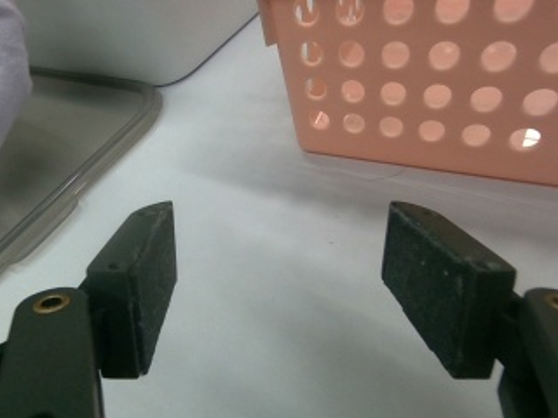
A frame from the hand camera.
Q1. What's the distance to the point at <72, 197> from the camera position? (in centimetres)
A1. Estimated at 19.1 centimetres.

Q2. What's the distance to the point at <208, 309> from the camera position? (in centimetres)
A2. Estimated at 13.9 centimetres.

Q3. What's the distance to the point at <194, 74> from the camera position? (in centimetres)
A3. Estimated at 26.3 centimetres.

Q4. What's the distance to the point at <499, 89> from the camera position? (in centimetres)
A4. Estimated at 12.8 centimetres.

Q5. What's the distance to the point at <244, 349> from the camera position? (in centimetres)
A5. Estimated at 12.7 centimetres.

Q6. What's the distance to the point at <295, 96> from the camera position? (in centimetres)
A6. Estimated at 16.1 centimetres.

